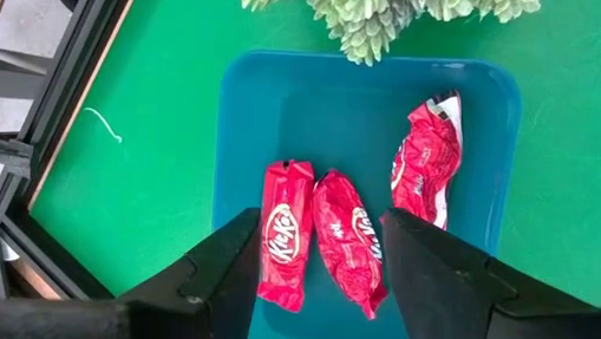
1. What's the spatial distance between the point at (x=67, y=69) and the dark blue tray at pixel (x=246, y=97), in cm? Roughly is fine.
Roughly 16 centimetres.
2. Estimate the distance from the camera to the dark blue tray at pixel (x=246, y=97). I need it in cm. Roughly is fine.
It's about 19 centimetres away.
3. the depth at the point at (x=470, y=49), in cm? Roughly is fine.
Estimated at 21 centimetres.
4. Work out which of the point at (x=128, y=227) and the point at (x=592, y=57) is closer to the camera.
The point at (x=592, y=57) sits closer.
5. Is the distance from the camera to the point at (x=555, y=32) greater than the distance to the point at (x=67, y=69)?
no
